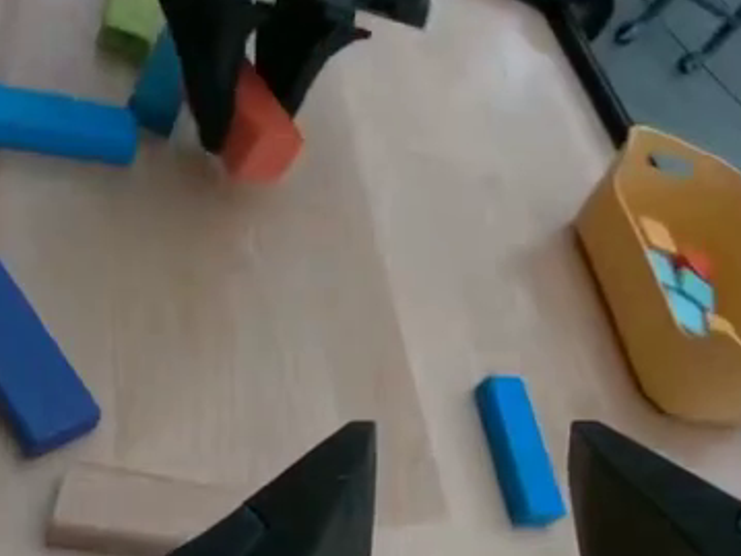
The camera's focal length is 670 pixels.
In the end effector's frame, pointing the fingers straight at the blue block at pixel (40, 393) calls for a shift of 14 centimetres left and 4 centimetres down.
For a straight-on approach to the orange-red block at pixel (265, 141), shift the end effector 8 centimetres left and 3 centimetres up.
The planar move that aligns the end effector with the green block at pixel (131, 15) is 16 centimetres left and 9 centimetres up.
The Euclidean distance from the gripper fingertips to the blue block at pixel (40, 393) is 18 centimetres.
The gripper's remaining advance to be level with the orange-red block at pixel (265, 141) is 22 centimetres.
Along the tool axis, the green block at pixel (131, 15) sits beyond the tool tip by 30 centimetres.
